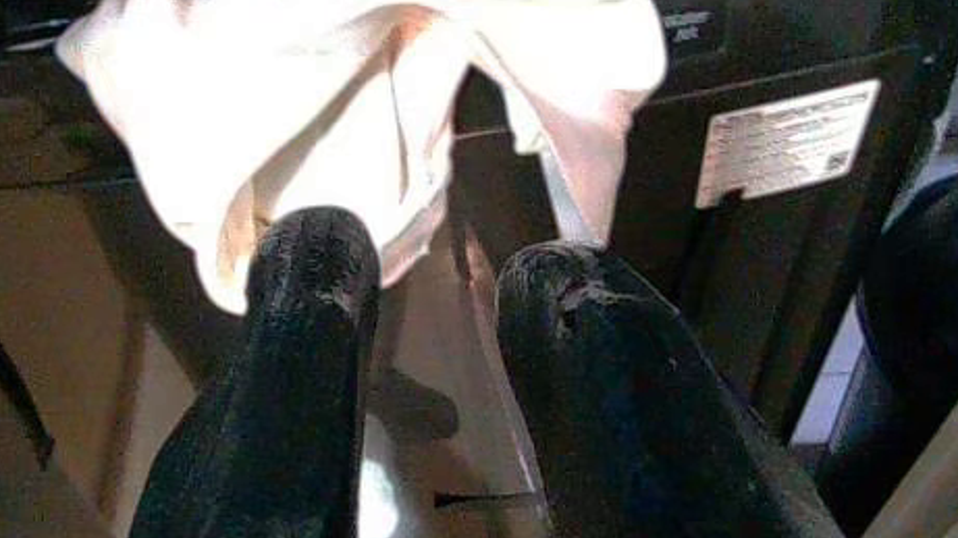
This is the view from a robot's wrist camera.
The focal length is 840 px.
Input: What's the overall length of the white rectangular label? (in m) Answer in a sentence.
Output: The physical length of the white rectangular label comes to roughly 0.061 m.
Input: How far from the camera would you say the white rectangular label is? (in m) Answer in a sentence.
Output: The white rectangular label sits 0.300 m from the camera.
